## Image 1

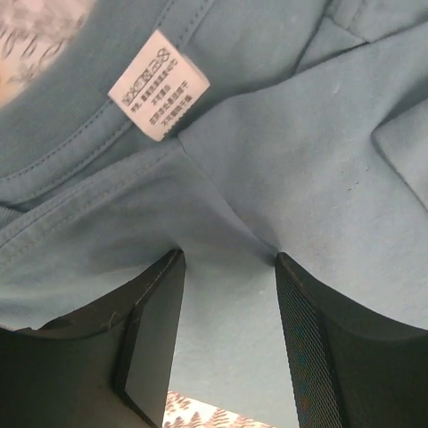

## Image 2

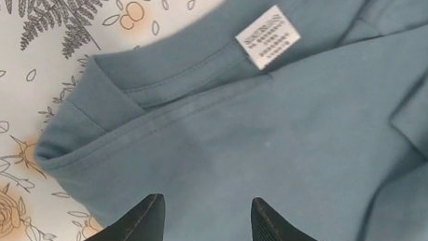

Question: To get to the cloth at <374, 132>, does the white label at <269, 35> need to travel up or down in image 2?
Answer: down

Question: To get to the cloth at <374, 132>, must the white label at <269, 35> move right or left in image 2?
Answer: right

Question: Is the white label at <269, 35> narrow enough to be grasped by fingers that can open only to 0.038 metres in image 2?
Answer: yes

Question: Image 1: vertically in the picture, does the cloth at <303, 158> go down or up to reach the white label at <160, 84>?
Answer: up

